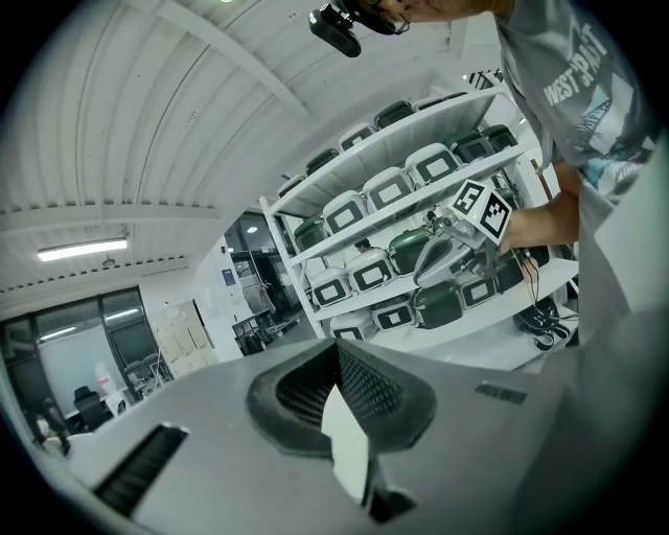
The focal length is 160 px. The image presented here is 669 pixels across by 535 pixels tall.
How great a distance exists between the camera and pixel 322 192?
119.9 cm

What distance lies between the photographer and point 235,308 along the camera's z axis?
357.6 centimetres

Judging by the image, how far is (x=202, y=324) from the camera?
8.104 feet

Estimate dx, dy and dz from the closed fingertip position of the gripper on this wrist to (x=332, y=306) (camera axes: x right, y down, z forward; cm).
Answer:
(-0.8, 24.6, 95.4)

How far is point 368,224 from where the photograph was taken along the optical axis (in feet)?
2.73

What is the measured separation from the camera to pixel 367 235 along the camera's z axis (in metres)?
1.38

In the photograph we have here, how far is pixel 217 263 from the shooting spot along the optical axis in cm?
365.7

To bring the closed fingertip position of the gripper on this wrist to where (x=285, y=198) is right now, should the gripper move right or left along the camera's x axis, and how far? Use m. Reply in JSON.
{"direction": "left", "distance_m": 0.335}

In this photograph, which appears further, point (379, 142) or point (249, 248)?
point (249, 248)

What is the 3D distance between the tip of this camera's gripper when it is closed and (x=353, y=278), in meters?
0.94

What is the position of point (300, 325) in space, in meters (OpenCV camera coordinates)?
(-0.847, 1.628, 3.915)

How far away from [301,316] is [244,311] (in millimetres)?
1796

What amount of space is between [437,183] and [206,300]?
4.32m

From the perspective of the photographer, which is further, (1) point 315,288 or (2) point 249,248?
(2) point 249,248

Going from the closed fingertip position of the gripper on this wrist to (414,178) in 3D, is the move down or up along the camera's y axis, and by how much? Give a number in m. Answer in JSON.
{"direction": "up", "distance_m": 0.544}

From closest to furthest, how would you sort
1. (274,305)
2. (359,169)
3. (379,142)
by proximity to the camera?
(379,142) < (359,169) < (274,305)

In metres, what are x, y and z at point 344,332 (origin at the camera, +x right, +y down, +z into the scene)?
(0.087, 0.521, 1.119)

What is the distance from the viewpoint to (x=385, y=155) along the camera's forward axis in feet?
3.17

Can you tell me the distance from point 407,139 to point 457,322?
48.86 inches

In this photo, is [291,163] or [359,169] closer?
[359,169]

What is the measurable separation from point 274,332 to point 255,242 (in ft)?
11.62

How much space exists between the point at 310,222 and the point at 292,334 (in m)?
3.08

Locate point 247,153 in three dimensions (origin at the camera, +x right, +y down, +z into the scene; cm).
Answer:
(-100.9, -130.6, 149.2)

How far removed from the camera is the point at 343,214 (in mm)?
985

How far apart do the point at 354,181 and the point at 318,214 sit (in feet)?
1.77

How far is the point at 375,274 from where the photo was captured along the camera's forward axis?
39.36 inches

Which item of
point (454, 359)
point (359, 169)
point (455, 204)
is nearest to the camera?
point (455, 204)
